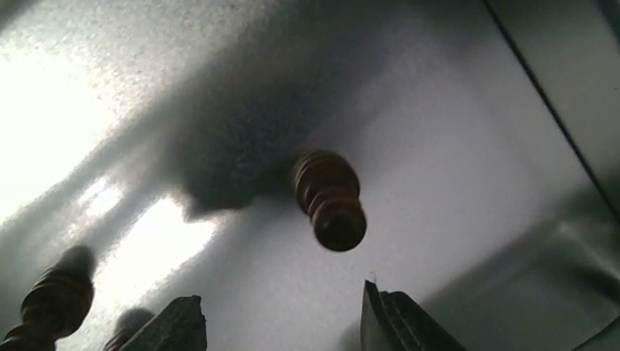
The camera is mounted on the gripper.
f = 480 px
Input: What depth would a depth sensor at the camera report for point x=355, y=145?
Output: Around 121 mm.
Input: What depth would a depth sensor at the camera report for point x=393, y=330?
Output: Around 80 mm.
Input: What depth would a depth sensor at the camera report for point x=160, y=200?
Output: Around 120 mm.
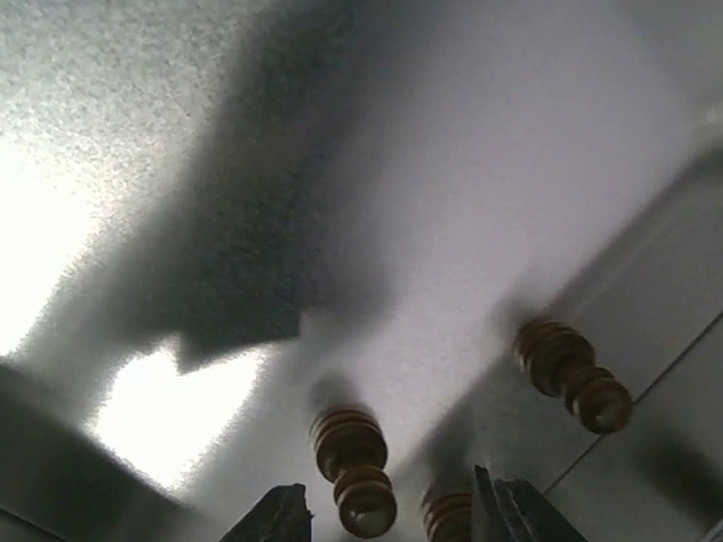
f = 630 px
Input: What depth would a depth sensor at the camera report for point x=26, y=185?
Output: Around 111 mm.
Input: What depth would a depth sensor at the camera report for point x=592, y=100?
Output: Around 124 mm.
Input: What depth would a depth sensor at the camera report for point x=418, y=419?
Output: Around 140 mm.
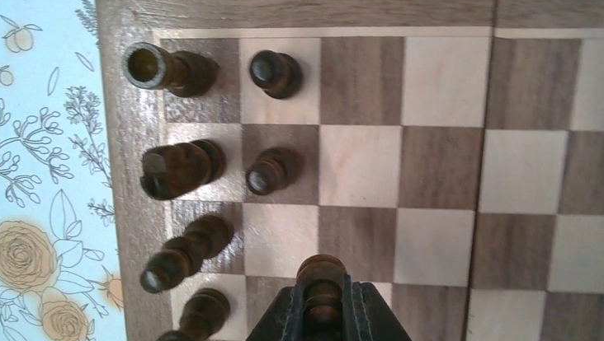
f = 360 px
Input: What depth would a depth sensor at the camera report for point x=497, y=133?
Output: Around 122 mm.
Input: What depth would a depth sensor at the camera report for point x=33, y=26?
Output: Around 167 mm.
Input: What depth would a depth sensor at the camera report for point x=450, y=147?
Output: Around 125 mm.
